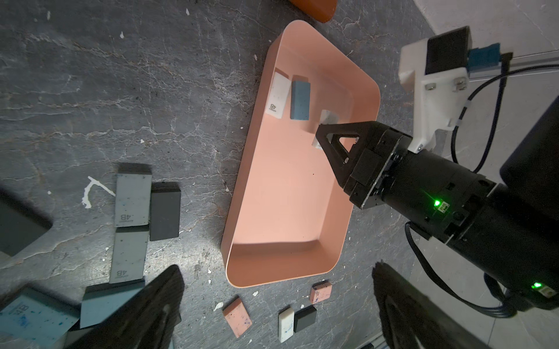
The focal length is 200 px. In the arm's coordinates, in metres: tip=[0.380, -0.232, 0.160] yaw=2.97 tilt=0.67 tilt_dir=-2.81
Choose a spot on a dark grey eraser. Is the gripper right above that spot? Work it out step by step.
Dark grey eraser: at (166, 199)
Spot straight below the gripper: (203, 198)
Gap right in the picture: about -0.035 m
Gap up in the picture: about 0.008 m
Picture right, in the arm's axes = (cos(yaw), sin(yaw)) = (cos(2.97), sin(2.97)) = (-0.985, 0.171)
Picture up, in the arm's axes = (-sin(yaw), cos(yaw)) = (-0.171, -0.985)
Move = gap right * picture right + gap up * picture up = -0.035 * (-0.985, 0.171) + 0.008 * (-0.171, -0.985) = (0.033, -0.014) m
New position = tip + move = (0.380, -0.232) + (0.033, -0.014) = (0.413, -0.246) m
Distance to move = sqrt(0.033^2 + (-0.014)^2) = 0.036 m
Lined up (within 0.02 m)? 0.036 >= 0.02, so no
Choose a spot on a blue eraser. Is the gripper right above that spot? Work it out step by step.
Blue eraser: at (300, 86)
Spot straight below the gripper: (203, 198)
Gap right in the picture: about 0.117 m
Gap up in the picture: about 0.117 m
Picture right, in the arm's axes = (cos(yaw), sin(yaw)) = (cos(2.97), sin(2.97)) = (-0.985, 0.171)
Picture up, in the arm's axes = (-sin(yaw), cos(yaw)) = (-0.171, -0.985)
Move = gap right * picture right + gap up * picture up = 0.117 * (-0.985, 0.171) + 0.117 * (-0.171, -0.985) = (-0.135, -0.095) m
New position = tip + move = (0.380, -0.232) + (-0.135, -0.095) = (0.245, -0.327) m
Distance to move = sqrt((-0.135)^2 + (-0.095)^2) = 0.165 m
Lined up (within 0.02 m)? 0.165 >= 0.02, so no
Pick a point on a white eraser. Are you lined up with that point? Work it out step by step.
White eraser: at (280, 89)
Spot straight below the gripper: (203, 198)
Gap right in the picture: about 0.089 m
Gap up in the picture: about 0.111 m
Picture right, in the arm's axes = (cos(yaw), sin(yaw)) = (cos(2.97), sin(2.97)) = (-0.985, 0.171)
Picture up, in the arm's axes = (-sin(yaw), cos(yaw)) = (-0.171, -0.985)
Move = gap right * picture right + gap up * picture up = 0.089 * (-0.985, 0.171) + 0.111 * (-0.171, -0.985) = (-0.107, -0.094) m
New position = tip + move = (0.380, -0.232) + (-0.107, -0.094) = (0.273, -0.326) m
Distance to move = sqrt((-0.107)^2 + (-0.094)^2) = 0.142 m
Lined up (within 0.02 m)? 0.142 >= 0.02, so no
